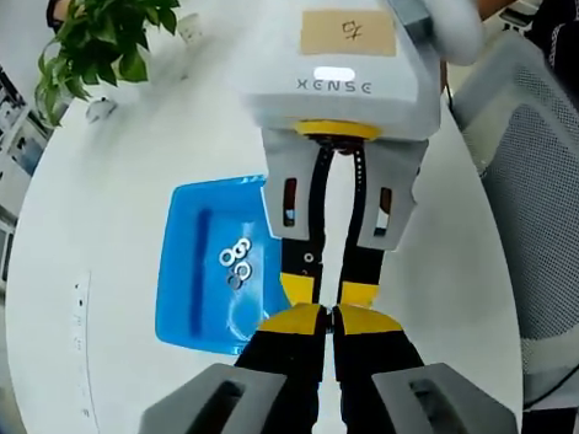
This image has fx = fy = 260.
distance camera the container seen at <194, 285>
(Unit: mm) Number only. 275
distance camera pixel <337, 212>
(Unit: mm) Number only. 278
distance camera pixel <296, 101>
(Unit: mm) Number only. 63
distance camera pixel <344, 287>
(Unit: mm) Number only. 144
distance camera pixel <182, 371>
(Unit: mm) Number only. 241
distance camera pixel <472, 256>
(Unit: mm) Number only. 220
